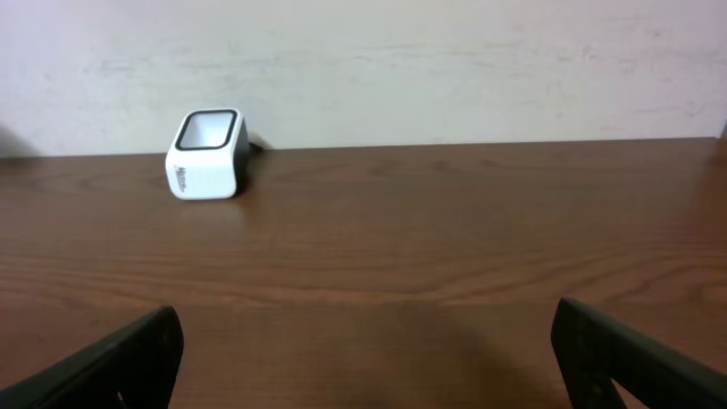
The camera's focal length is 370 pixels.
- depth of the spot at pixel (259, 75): 55.0 centimeters
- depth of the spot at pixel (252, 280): 35.3 centimeters
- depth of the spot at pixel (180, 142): 47.4 centimeters
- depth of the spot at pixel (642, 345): 6.8 centimeters
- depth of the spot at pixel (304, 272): 35.9 centimeters
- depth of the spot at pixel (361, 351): 28.1 centimeters
